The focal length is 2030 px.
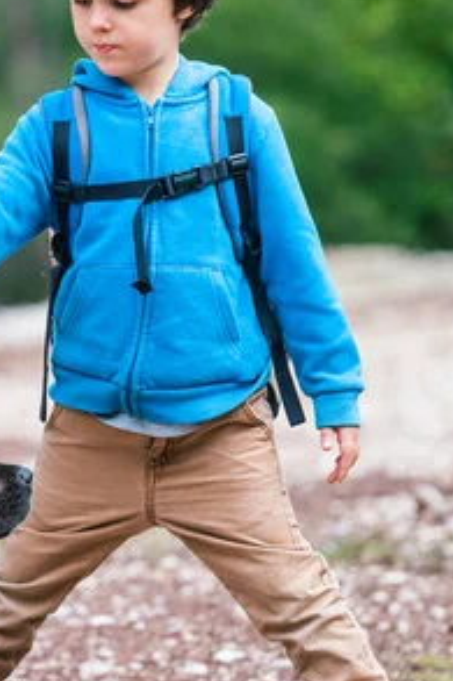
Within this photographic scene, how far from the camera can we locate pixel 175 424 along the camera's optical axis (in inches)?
173

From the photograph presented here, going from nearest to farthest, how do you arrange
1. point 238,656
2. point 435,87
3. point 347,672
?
point 347,672 < point 238,656 < point 435,87

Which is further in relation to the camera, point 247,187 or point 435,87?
point 435,87

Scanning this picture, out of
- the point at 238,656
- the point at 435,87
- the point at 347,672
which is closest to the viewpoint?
the point at 347,672

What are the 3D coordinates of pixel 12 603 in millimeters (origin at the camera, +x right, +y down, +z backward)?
(-480, 588, -4587)

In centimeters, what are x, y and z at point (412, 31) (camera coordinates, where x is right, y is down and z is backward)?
(325, -539, -3538)

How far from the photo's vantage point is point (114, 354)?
14.4ft

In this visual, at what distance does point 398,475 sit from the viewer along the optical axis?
9.65 meters

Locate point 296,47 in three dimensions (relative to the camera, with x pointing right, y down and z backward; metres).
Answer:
(1.25, -5.22, -36.12)

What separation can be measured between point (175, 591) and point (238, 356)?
3227 mm

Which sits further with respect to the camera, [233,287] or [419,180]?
[419,180]

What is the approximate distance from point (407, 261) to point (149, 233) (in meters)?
20.4

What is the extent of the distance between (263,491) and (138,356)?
0.40 meters

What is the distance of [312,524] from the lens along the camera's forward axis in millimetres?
8628

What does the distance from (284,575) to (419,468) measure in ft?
18.3

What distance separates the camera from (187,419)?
172 inches

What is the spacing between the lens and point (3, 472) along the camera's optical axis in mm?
4392

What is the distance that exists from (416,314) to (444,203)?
1511cm

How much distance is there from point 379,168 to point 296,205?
1277 inches

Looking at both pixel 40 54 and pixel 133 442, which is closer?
pixel 133 442

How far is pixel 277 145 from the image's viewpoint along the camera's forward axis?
177 inches

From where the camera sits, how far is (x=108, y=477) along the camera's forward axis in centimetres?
447

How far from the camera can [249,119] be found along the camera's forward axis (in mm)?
4465
